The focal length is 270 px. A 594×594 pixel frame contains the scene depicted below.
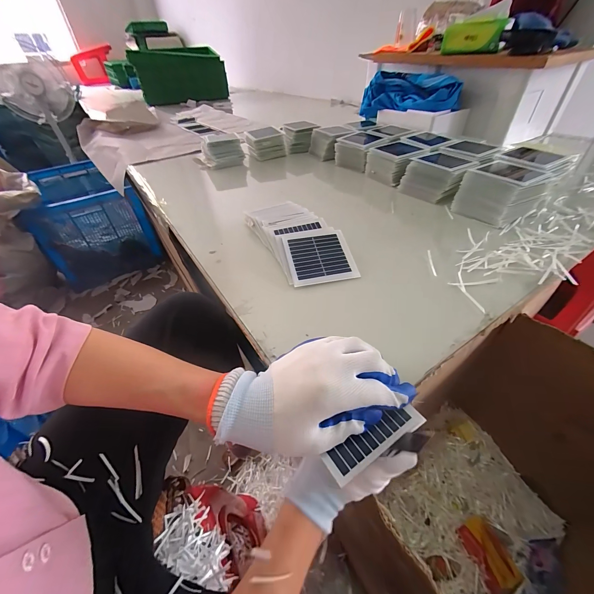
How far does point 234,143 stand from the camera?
0.764 metres

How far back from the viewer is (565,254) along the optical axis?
402 mm

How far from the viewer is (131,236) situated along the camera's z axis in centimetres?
171.1

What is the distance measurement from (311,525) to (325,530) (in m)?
0.016

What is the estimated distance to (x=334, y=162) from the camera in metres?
0.794

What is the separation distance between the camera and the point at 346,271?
0.389 metres

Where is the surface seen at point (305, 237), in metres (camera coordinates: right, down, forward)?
(0.013, -0.092, 0.423)

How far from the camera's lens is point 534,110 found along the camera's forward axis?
76.9 centimetres

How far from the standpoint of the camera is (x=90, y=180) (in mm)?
2099

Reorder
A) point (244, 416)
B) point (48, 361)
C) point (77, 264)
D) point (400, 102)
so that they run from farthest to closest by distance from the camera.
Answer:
1. point (77, 264)
2. point (400, 102)
3. point (48, 361)
4. point (244, 416)

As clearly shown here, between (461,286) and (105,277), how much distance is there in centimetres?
186.4

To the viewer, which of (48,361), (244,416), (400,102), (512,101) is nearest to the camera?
(244,416)

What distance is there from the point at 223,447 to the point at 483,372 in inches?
34.35

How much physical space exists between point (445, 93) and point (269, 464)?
3.937 feet

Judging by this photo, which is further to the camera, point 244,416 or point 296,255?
point 296,255

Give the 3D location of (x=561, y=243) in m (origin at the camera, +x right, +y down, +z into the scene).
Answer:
(0.406, -0.081, 0.421)

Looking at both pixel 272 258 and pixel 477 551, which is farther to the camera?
pixel 477 551

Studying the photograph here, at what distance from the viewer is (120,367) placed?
0.801ft

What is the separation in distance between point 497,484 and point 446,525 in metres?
0.200

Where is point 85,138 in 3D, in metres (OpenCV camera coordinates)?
(-0.840, -0.629, 1.086)

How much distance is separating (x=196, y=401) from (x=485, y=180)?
54.5 cm

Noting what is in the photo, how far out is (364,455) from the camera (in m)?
0.216

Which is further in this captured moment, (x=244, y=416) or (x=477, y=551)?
(x=477, y=551)
